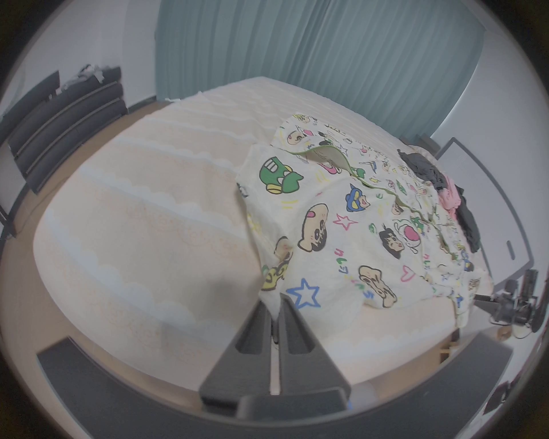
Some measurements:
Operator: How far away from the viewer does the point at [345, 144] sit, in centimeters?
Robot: 31.4 cm.
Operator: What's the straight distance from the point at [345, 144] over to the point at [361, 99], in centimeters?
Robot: 144.1 cm.
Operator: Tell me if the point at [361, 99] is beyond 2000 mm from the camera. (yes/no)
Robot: No.
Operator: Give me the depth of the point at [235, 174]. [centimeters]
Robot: 15.9 cm.
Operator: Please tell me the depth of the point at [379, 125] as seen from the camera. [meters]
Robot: 1.239 m.
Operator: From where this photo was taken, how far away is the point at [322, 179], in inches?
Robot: 6.5 in.
